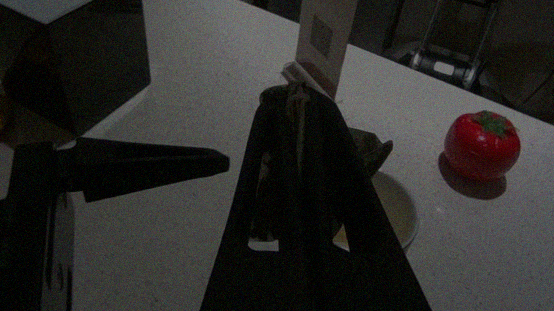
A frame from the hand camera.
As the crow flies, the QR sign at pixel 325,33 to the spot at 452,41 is 123 cm.
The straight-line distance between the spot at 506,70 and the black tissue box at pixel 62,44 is 170 cm.
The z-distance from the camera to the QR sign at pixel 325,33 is 58 cm.
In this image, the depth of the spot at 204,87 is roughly 62 cm.
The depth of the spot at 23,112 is 56 cm.
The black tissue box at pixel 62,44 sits 46 cm from the camera.
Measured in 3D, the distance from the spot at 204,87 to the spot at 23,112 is 23 cm.
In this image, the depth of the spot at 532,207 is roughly 52 cm.
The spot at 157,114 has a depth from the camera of 58 cm.
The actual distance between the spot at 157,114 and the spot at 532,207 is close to 45 cm.
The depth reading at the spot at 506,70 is 175 cm.
